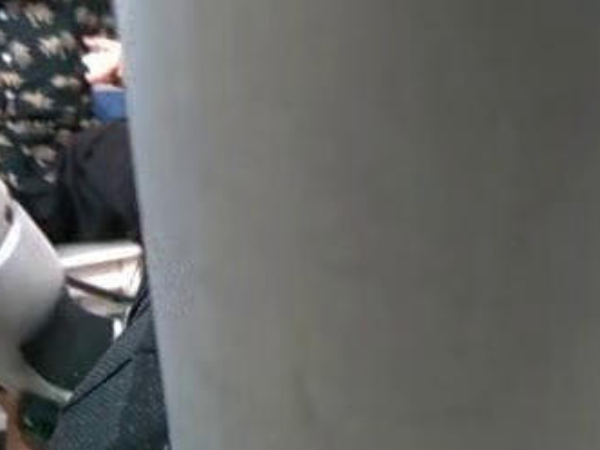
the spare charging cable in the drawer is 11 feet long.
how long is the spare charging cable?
it's 11 feet long.
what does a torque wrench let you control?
how tightly a bolt is turned
What's the z-distance of the spot at 514,159 from the camera?
1.7 inches
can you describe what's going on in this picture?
a big, blurry grey surface blocks most of the view. along the left edge you can see part of someone in dark patterned clothing with a hand showing, plus a curved white object and some dark textured fabric lower down.
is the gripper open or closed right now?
i can't tell, since no gripper jaws are clearly visible.
Could you check if the spot at 584,253 is closer to the camera than 1 inch? Write 1 for yes and 0 for no.
0
I wonder if the spot at 103,440 is further away from the camera than the person at 4,13. Write 1 for yes and 0 for no.
0
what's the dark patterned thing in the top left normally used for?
wearing as clothing
